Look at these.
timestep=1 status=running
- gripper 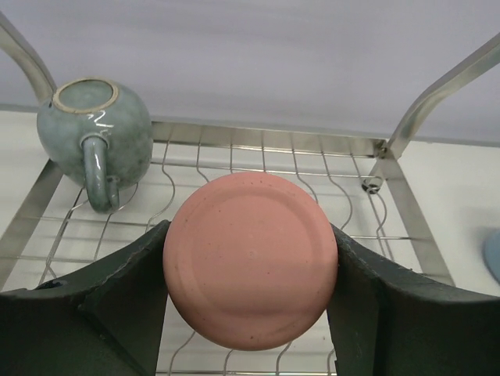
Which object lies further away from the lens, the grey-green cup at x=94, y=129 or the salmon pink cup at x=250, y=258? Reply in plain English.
The grey-green cup is the more distant one.

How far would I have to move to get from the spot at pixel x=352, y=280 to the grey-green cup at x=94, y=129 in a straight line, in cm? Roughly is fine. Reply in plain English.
My estimate is 22 cm.

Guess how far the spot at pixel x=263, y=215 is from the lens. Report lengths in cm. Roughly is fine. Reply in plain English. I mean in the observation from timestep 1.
It's roughly 11 cm from the lens.

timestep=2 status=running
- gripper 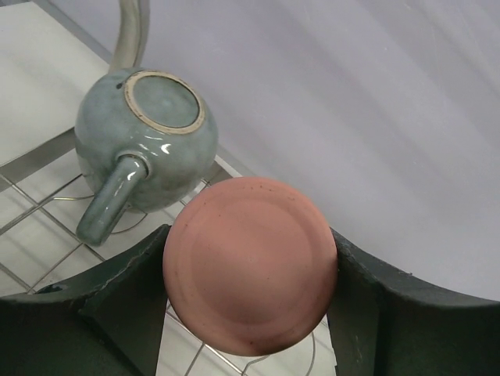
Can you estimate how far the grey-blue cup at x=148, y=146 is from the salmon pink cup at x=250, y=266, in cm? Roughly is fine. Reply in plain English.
Just about 10 cm.

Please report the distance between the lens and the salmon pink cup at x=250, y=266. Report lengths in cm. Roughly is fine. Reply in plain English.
The camera is 10 cm from the salmon pink cup at x=250, y=266.

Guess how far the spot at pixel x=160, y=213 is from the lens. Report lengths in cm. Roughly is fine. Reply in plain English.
Estimated at 31 cm.

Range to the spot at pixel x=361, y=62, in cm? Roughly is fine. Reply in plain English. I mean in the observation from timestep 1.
Estimated at 43 cm.

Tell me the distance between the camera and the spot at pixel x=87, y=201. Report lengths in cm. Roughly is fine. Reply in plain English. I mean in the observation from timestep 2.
That's 27 cm.

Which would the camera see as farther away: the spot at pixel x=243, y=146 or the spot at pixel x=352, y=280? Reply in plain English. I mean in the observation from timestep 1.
It's the spot at pixel x=243, y=146.

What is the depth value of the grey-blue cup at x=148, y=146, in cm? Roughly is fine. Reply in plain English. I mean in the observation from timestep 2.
The grey-blue cup at x=148, y=146 sits about 17 cm away.

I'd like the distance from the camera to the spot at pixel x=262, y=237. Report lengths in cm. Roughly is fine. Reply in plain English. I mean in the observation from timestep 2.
11 cm from the camera.

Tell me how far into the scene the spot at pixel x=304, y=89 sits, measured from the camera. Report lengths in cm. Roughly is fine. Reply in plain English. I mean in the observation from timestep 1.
Estimated at 46 cm.

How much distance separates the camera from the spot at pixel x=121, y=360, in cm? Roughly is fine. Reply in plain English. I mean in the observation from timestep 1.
Depth: 8 cm.

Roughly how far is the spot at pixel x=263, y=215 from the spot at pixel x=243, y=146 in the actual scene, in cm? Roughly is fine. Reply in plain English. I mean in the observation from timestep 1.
roughly 28 cm

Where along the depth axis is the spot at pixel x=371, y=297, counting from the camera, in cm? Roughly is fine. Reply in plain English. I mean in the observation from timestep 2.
It's roughly 8 cm from the lens.

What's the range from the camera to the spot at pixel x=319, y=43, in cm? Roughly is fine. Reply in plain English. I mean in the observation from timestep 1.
I'd estimate 41 cm.

